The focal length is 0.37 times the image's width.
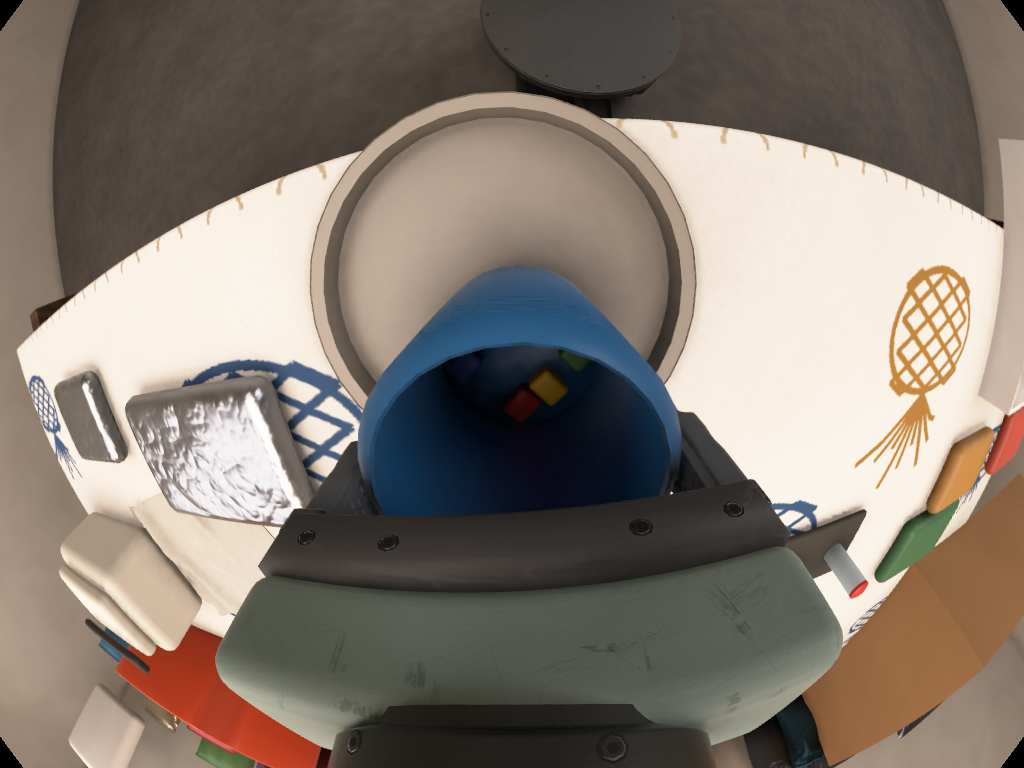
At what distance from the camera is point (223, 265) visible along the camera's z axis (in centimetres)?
20.7

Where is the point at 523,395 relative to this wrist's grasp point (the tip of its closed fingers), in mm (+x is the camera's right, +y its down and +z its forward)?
(3, -7, 56)

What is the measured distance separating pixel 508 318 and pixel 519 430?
15.1 cm

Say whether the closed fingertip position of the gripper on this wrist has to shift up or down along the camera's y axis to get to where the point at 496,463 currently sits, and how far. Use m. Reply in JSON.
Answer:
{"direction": "down", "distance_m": 0.029}

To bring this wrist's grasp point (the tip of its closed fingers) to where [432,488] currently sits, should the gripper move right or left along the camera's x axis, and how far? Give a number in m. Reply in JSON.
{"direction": "left", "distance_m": 0.038}

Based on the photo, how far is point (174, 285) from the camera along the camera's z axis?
0.690 ft

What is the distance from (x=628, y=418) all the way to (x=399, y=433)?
9.9cm

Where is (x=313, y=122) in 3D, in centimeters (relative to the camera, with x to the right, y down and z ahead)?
(-54.7, -72.0, 75.3)

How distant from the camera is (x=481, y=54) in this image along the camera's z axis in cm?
69.3

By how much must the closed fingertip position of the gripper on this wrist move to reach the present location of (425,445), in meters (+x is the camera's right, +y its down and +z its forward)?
(-0.044, 0.015, 0.007)

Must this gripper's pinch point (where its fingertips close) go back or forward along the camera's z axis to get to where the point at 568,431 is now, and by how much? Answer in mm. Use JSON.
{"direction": "forward", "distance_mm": 52}

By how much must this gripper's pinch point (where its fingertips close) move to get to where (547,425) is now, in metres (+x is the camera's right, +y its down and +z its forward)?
(0.018, 0.012, 0.071)

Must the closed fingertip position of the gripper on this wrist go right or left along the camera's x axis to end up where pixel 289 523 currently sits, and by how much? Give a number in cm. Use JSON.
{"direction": "left", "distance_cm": 5.7}

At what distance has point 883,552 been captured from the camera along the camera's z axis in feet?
1.157

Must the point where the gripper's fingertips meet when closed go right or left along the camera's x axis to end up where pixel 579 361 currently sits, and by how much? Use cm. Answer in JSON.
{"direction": "right", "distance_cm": 3.4}

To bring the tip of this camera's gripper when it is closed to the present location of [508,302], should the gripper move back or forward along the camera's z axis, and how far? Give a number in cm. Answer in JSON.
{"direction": "back", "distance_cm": 5.8}

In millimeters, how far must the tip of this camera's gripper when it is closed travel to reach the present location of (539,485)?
43

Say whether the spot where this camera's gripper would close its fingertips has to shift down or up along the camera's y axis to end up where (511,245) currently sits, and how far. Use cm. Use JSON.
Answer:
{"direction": "up", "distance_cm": 9.2}

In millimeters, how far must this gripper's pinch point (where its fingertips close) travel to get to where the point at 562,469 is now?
45

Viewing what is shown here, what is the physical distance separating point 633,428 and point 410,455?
95 mm
